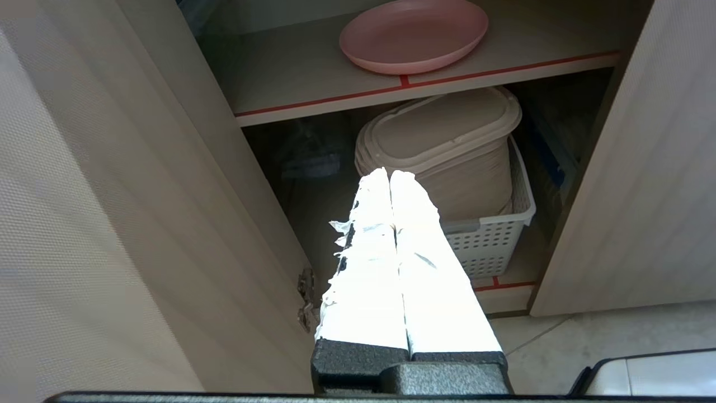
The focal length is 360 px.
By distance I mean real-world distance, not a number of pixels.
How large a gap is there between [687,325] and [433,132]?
2.005ft

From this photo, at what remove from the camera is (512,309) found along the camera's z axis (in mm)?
693

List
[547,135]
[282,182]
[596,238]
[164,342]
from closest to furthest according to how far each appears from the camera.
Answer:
1. [164,342]
2. [596,238]
3. [547,135]
4. [282,182]

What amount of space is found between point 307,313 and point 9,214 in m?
0.489

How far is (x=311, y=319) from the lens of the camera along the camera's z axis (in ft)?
2.153

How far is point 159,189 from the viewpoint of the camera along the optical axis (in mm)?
305

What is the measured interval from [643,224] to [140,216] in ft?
1.889

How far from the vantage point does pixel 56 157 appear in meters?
0.221

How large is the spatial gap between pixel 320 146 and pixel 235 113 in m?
0.566

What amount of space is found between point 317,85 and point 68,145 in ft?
1.030

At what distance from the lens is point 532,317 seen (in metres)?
0.727

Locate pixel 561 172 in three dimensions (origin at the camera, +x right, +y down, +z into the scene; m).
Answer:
(0.340, -0.054, 0.602)

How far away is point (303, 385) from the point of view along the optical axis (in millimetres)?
590

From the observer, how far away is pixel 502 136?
1.707 ft

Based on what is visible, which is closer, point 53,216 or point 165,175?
point 53,216

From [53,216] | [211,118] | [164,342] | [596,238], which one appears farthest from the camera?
[596,238]

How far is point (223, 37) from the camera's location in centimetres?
65.7

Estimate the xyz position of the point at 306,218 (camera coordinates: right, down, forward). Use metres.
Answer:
(-0.129, 0.035, 0.913)

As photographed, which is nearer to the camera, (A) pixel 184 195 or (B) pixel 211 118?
(A) pixel 184 195

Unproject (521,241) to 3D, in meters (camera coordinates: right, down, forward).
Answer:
(0.328, 0.075, 0.728)

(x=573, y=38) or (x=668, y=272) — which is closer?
(x=573, y=38)

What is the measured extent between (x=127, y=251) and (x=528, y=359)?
0.690 metres

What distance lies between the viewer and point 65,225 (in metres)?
0.224
